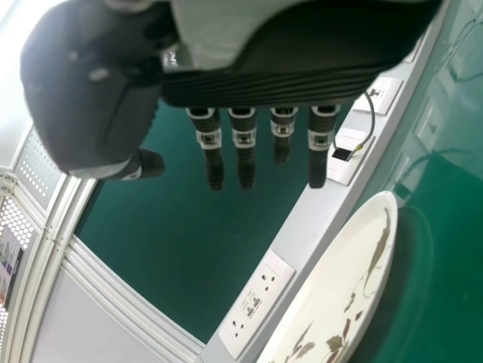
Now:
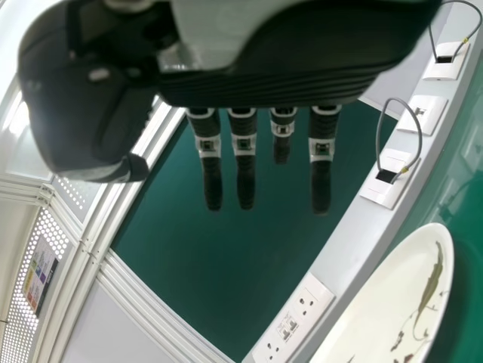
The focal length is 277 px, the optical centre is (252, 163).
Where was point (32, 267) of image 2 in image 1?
out of view
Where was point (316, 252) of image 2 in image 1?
[276, 230]
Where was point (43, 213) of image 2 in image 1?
[6, 203]
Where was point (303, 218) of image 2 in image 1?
[261, 197]
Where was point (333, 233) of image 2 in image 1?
[291, 211]
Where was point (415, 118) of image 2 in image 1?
[369, 99]
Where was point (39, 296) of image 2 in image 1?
[7, 288]
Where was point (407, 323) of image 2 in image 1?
[359, 284]
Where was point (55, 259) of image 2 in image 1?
[20, 249]
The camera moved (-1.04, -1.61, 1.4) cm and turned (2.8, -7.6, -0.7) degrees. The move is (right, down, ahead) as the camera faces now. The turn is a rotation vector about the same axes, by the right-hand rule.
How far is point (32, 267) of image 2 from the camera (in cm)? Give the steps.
Same point in image 1: out of view, so can't triangulate
Depth ~ 90.5 cm
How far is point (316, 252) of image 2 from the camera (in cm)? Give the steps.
Same point in image 1: (276, 230)
Lens distortion: small
Corrected for the turn = (276, 230) rotated by (-2.8, 7.6, 0.7) degrees = (313, 247)
Disparity in y = 247 - 252 = -5 px, too small to triangulate
Depth ~ 63.6 cm
